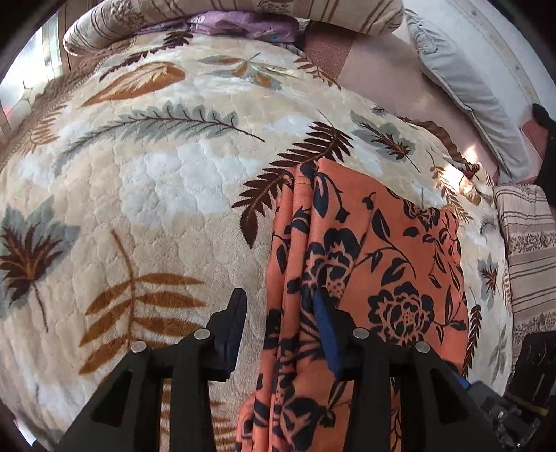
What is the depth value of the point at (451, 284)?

163 mm, roughly.

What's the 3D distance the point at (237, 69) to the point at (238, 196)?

Approximately 260 mm.

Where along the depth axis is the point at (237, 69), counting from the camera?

Close to 265 mm.

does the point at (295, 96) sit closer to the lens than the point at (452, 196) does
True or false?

True.

